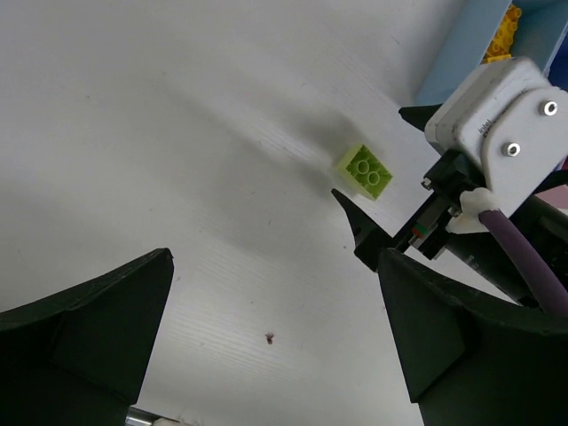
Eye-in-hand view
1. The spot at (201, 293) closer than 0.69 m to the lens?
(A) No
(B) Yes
(B) Yes
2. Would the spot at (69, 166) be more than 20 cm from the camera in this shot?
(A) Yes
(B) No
(A) Yes
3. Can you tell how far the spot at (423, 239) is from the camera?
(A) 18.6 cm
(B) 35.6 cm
(A) 18.6 cm
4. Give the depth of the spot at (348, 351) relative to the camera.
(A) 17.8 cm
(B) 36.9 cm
(B) 36.9 cm
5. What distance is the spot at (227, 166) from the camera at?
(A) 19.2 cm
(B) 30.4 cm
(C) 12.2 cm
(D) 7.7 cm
(B) 30.4 cm
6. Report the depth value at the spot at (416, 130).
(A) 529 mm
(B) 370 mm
(B) 370 mm
